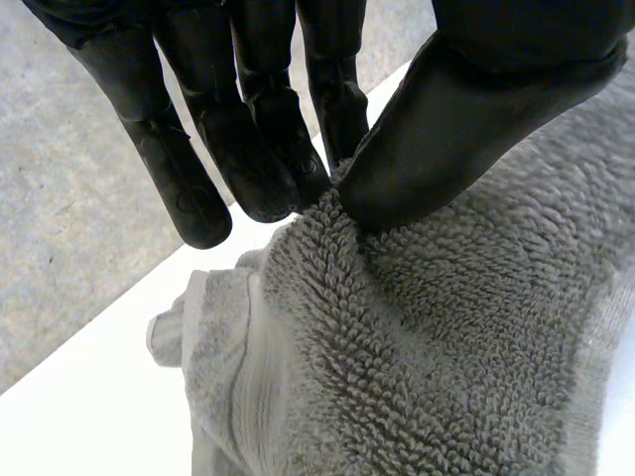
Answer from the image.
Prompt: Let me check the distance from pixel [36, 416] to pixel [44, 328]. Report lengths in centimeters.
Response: 13.6 centimeters

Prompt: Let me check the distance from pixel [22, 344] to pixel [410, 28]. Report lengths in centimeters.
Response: 99.6 centimeters

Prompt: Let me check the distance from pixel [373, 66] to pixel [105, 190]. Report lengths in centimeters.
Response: 62.4 centimeters

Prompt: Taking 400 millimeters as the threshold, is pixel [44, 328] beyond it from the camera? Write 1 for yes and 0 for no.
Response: 1

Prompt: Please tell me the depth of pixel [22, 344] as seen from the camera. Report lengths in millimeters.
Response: 506 millimeters

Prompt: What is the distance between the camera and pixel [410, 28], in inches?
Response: 37.0 inches

